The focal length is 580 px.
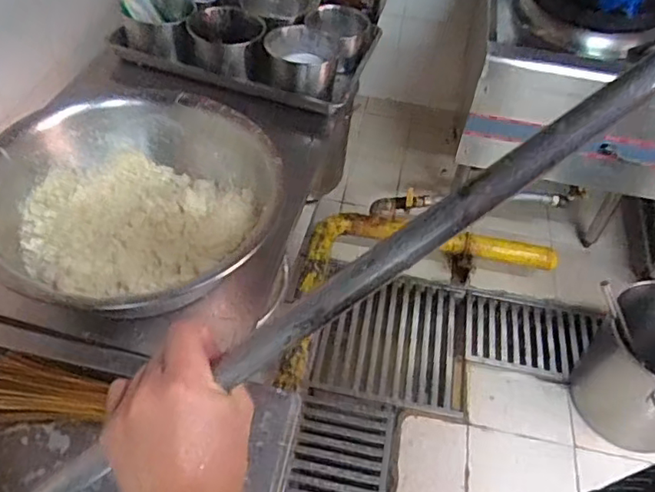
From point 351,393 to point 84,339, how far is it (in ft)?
3.519

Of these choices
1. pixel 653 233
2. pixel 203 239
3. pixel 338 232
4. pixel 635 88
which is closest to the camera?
pixel 635 88

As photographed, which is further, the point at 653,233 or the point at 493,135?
the point at 653,233

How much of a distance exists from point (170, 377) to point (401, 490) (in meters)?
1.413

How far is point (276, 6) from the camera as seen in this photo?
4.929 feet

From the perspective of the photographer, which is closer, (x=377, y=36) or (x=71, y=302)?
(x=71, y=302)

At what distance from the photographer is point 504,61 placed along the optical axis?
171.1cm

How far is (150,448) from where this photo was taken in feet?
1.207

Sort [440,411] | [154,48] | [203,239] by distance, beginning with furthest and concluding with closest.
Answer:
[440,411] > [154,48] > [203,239]

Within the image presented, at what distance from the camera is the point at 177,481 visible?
0.363 m

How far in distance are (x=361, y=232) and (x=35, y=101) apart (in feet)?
4.142

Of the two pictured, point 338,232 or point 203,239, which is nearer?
point 203,239

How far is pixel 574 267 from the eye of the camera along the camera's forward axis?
225.9 centimetres

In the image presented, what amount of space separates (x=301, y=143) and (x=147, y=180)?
455 millimetres

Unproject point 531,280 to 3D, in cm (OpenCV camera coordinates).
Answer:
(77.9, 13.0, 221.2)

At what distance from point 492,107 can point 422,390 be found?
0.929 m

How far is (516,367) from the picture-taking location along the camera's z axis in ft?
6.462

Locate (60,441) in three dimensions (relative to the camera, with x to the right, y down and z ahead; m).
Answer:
(-0.362, 0.264, 0.784)

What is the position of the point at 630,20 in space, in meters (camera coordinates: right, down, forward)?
(0.929, -0.693, 1.767)

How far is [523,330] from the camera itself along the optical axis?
213.5cm

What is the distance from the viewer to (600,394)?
183.8 centimetres

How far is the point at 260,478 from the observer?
714mm

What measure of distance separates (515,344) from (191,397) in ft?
6.264
